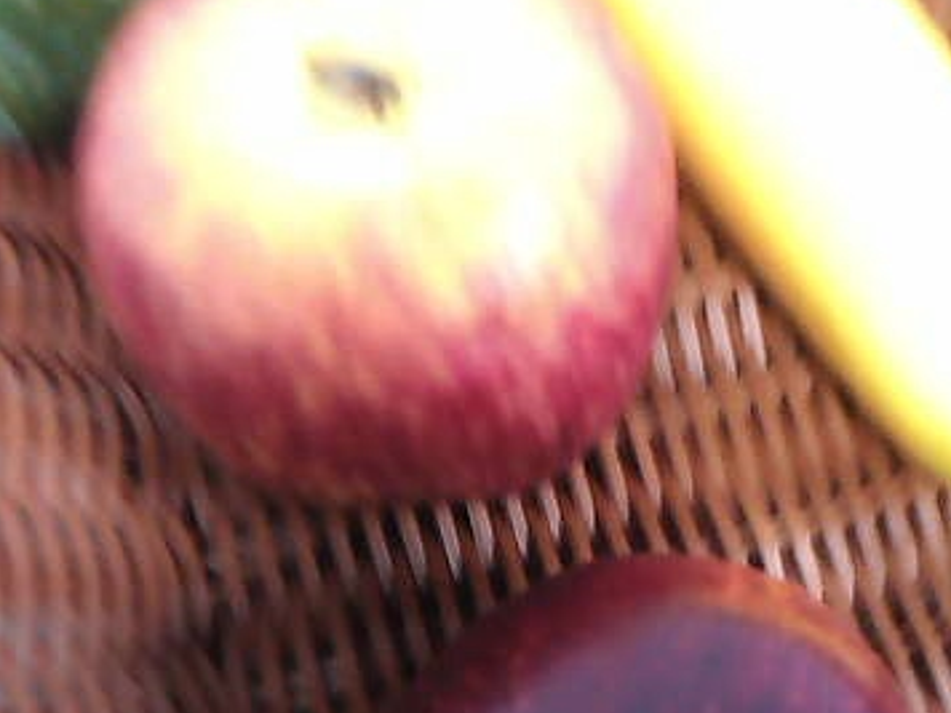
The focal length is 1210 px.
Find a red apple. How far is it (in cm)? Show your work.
Pixel: (377, 174)
Edge pixels: (78, 198), (674, 198)
Size in pixels = 674 - 78 = 596 px
Physical size ~ 6.7 cm
Distance from the camera = focal length * physical size / size in pixels = 1210 * 6.7 / 596 = 13.6 cm
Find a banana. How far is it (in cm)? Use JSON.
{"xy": [845, 145], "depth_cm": 16.1}
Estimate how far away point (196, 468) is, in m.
0.180
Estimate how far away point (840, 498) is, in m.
0.186
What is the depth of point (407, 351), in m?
0.128
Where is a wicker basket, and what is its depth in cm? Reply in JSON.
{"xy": [81, 655], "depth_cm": 15.1}
